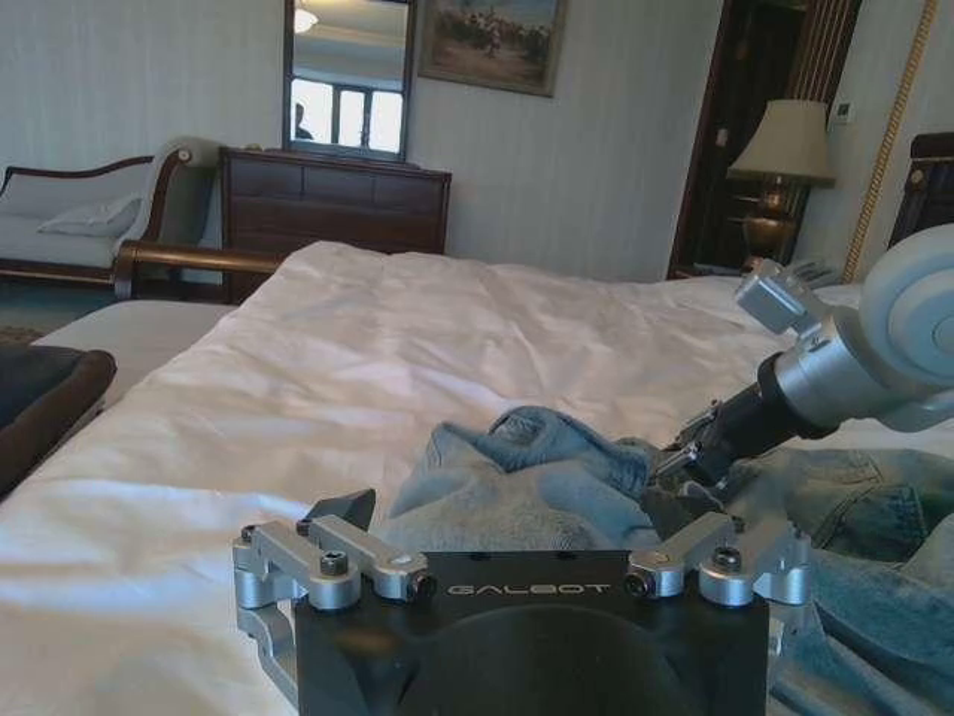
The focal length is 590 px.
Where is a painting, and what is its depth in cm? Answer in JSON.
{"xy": [492, 44], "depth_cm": 332.1}
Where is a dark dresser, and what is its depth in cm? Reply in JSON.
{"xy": [286, 202], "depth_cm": 297.9}
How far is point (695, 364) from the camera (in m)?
0.938
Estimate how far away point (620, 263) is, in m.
3.867
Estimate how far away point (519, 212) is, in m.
3.656
